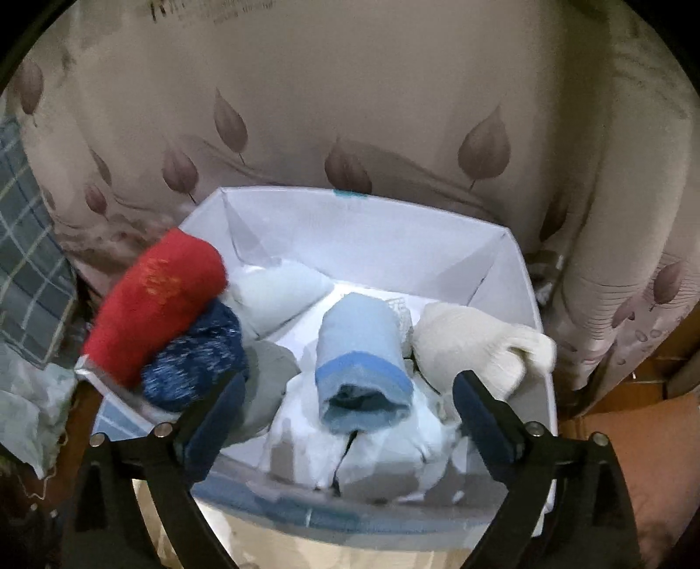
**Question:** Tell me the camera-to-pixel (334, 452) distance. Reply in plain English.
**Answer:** Close to 6.4 inches.

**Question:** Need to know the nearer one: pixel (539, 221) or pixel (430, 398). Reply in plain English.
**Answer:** Pixel (430, 398) is the nearer one.

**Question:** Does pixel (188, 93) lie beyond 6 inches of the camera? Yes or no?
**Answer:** yes

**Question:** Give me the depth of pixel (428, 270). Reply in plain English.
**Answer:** Its depth is about 10.8 inches.

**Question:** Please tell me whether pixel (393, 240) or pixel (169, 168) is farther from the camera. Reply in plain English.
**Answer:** It would be pixel (169, 168).

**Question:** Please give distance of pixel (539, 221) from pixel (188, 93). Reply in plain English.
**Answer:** Somewhere around 18.7 inches.

